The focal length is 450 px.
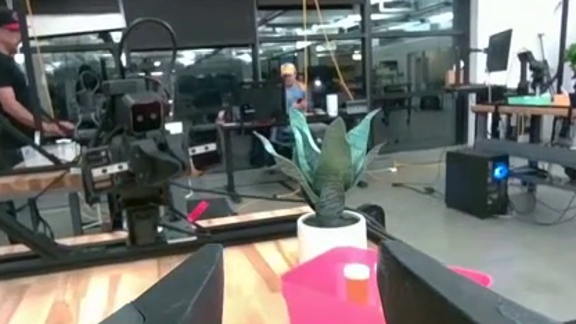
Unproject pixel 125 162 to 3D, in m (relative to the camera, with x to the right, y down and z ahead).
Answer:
(-0.209, 0.001, 0.574)

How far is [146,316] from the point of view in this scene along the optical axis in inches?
2.69

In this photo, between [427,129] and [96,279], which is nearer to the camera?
[96,279]

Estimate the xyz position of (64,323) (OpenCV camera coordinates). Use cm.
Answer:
(-27.2, 19.6, 52.5)

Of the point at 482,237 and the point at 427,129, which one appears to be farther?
the point at 427,129

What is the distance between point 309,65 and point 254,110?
2.712 feet

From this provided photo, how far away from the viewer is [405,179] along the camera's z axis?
4.971 m

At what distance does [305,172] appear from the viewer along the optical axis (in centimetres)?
62.0

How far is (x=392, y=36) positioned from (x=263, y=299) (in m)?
4.984

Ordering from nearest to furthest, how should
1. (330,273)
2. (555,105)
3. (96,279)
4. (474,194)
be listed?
(330,273)
(96,279)
(555,105)
(474,194)

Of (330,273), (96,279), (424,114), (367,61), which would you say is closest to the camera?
(330,273)

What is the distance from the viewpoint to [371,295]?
497 mm

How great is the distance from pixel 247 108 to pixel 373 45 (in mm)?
1665

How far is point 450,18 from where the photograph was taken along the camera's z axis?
17.372ft

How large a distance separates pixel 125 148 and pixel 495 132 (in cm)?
380.3

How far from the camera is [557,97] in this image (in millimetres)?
3381

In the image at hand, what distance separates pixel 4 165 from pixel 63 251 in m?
1.382

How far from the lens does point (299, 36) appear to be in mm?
4778

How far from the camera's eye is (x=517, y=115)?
361.4 cm

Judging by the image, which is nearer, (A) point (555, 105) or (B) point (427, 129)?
(A) point (555, 105)

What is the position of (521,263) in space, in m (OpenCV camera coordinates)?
(1.354, 0.593, 2.644)

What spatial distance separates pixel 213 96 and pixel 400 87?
2.130 m

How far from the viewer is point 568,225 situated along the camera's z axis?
3.242m
